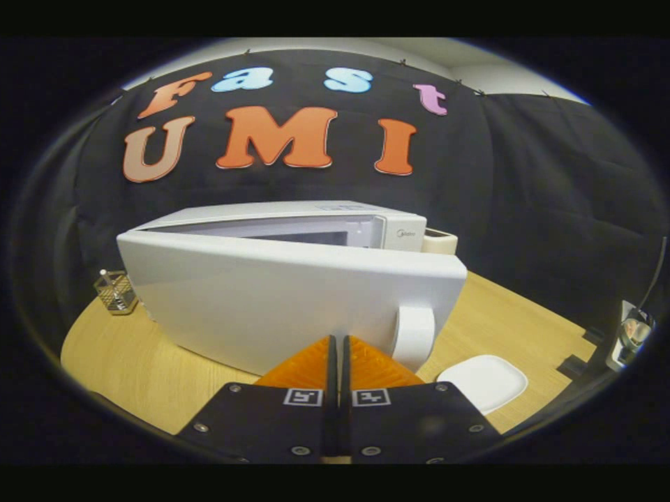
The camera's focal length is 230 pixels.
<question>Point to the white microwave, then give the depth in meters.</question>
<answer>(336, 224), 0.31 meters</answer>
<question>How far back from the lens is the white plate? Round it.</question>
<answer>Roughly 0.22 meters from the viewpoint.</answer>
